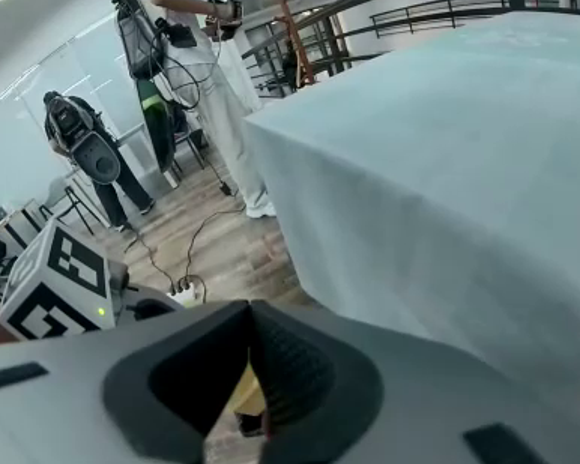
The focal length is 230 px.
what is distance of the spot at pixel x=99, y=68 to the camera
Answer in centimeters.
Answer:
191.5
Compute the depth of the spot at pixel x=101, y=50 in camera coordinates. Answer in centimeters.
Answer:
179.1
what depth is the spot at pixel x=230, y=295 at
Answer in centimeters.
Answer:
104.3
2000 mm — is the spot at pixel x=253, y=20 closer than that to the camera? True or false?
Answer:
False
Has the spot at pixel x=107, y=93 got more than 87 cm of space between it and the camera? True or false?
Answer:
True
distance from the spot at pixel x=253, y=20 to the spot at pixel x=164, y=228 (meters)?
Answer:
5.850
